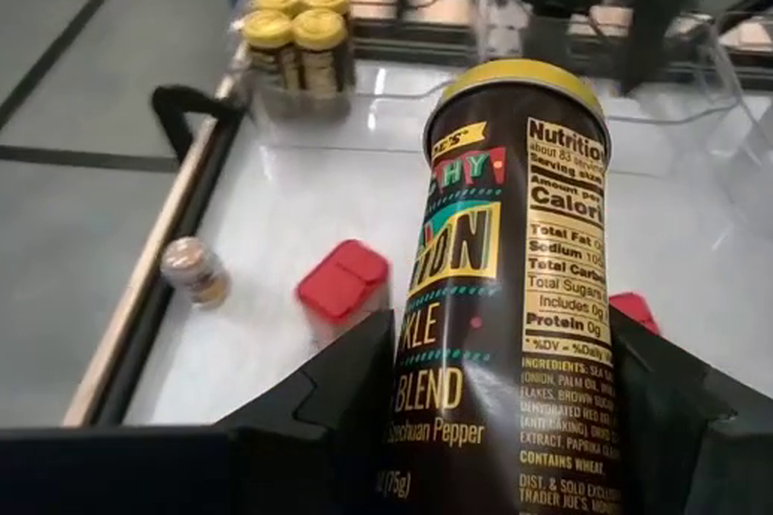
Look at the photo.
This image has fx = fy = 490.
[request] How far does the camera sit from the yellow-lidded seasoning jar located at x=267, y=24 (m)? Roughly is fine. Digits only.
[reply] 0.48
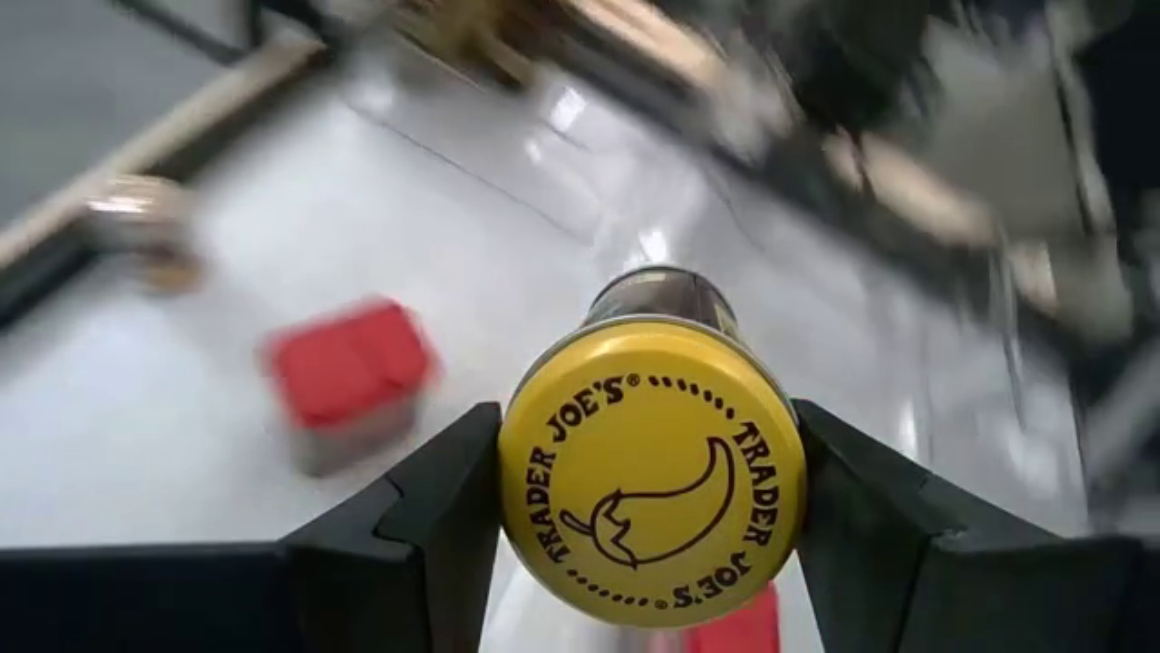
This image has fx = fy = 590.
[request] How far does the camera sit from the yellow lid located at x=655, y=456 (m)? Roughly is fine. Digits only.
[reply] 0.08
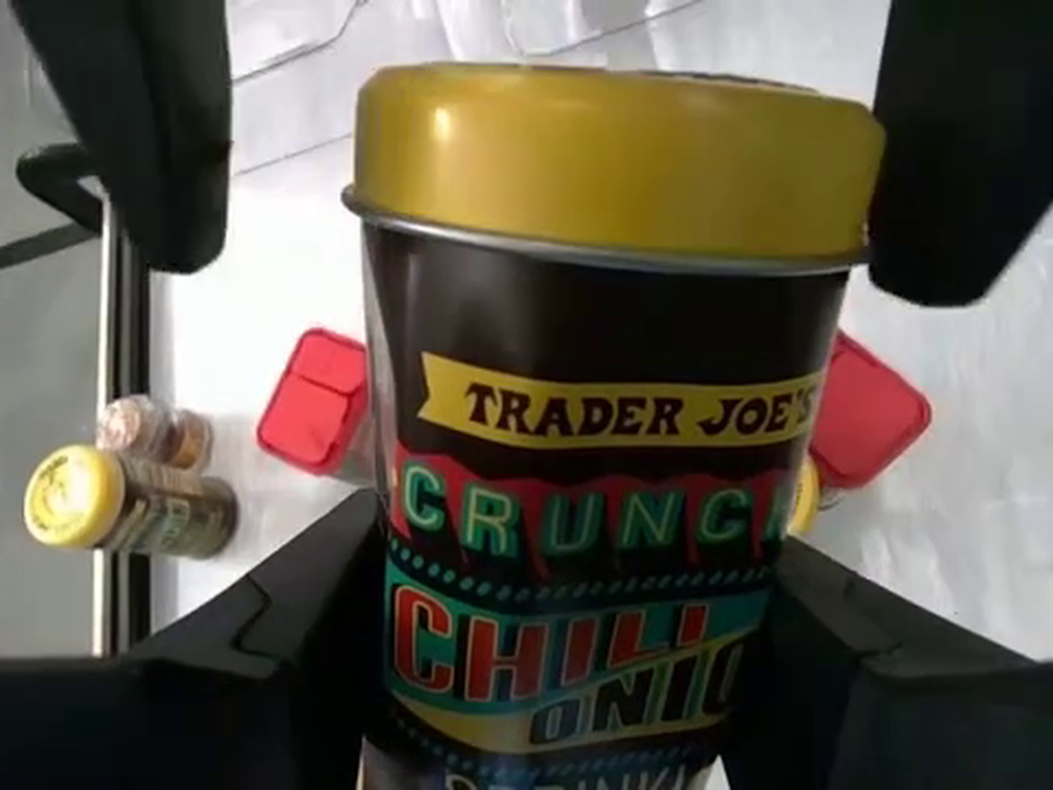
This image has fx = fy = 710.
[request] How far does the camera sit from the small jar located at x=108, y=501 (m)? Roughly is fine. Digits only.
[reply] 0.33
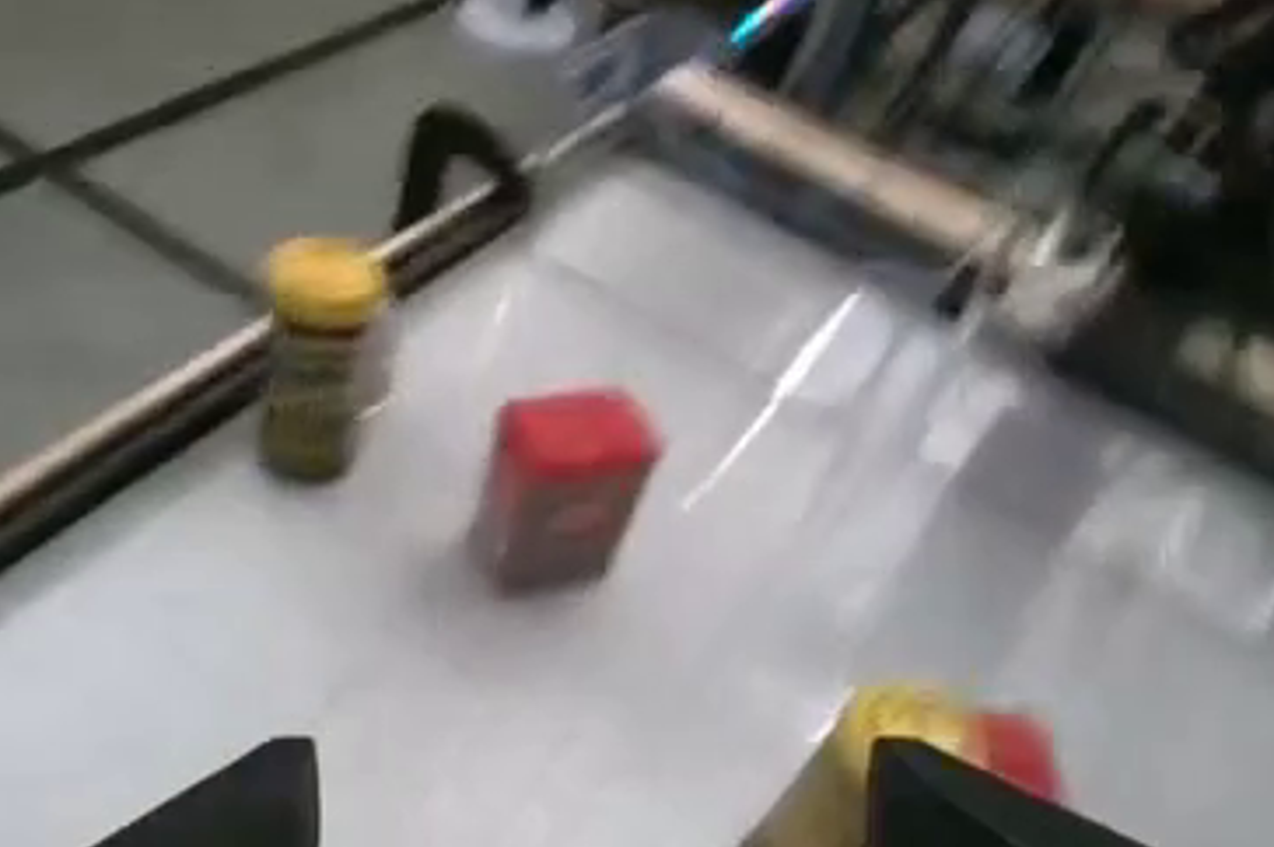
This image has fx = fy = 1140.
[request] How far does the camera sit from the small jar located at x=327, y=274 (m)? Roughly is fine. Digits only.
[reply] 0.47
